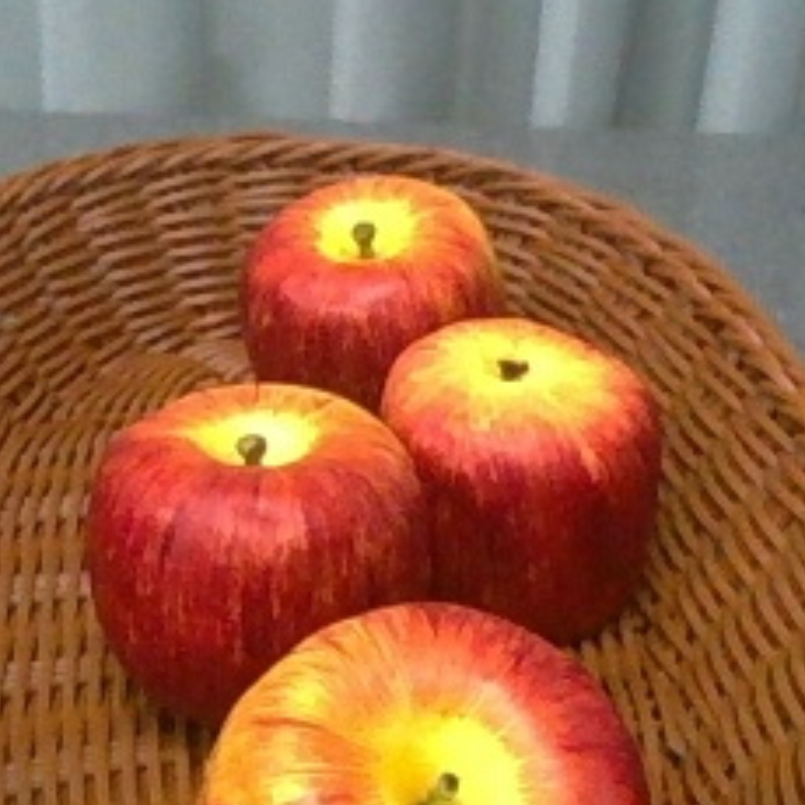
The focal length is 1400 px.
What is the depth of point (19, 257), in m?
0.414
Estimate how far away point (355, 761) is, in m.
0.200
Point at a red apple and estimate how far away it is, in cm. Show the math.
Position in the image: (372, 260)
Opposite edges: (252, 368), (462, 204)
Apparent span = sqrt((462 - 252)^2 + (368 - 204)^2) = 266 px
Physical span ≈ 7.0 cm
Distance = focal length * physical span / apparent span = 1400 * 7.0 / 266 = 36.8 cm
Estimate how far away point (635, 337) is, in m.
0.388
